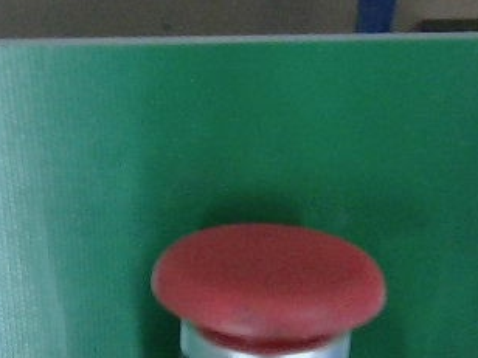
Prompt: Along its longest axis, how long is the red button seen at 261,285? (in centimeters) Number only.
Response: 4.2

